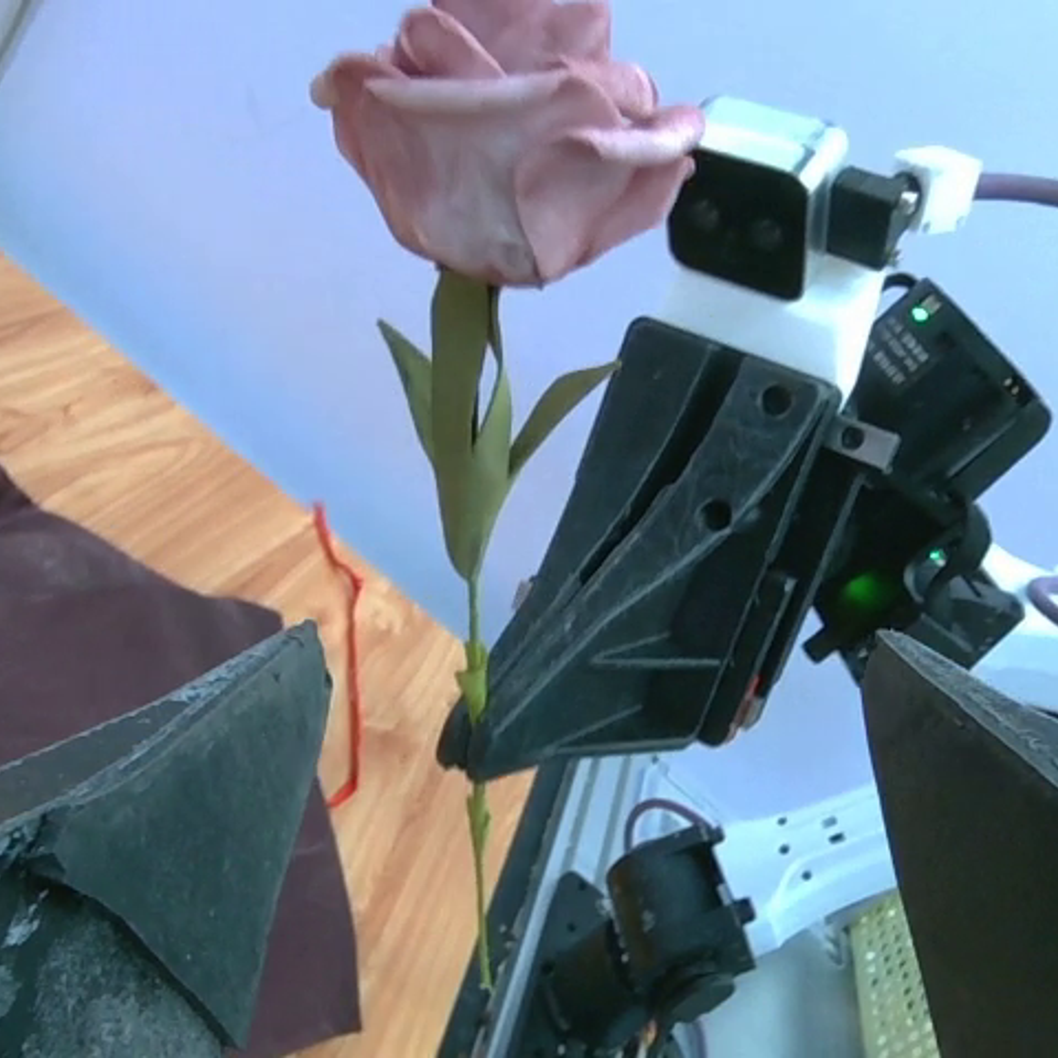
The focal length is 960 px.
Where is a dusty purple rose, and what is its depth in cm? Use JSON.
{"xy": [512, 142], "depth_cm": 11.9}
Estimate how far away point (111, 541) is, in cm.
57.6
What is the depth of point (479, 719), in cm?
19.5
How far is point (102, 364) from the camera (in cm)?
72.1
